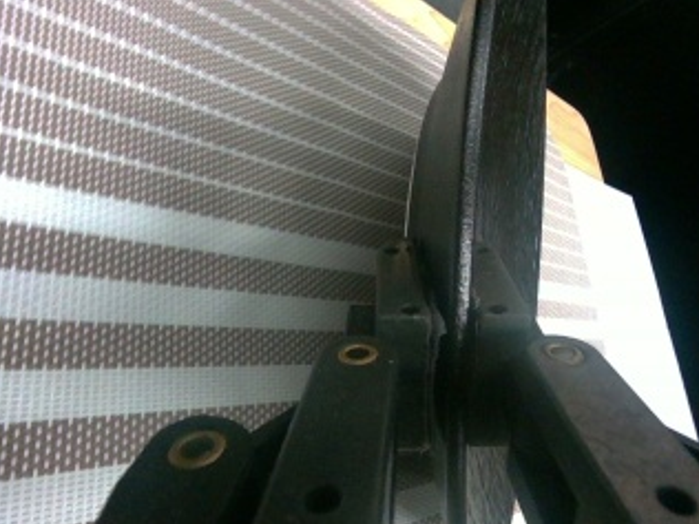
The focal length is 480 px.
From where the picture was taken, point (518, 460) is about 7 cm away.
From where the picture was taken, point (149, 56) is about 15 cm away.
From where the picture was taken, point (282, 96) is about 18 cm away.
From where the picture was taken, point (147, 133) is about 15 cm away.
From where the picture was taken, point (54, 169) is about 13 cm away.
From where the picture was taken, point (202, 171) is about 15 cm away.
